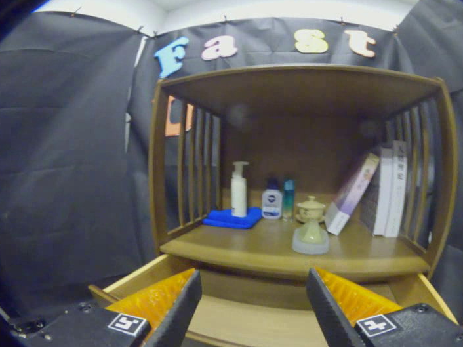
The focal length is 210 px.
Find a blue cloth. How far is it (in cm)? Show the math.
Pixel: (221, 220)
Edge pixels: (205, 218), (260, 218)
Size in pixels = 260 - 205 = 55 px
Actual size ~ 15.5 cm
Depth = focal length * actual size / size in pixels = 210 * 15.5 / 55 = 59.2 cm
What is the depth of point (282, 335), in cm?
28.6
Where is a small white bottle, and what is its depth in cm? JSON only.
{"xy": [239, 182], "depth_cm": 62.3}
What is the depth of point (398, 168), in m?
0.43
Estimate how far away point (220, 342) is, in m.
0.19
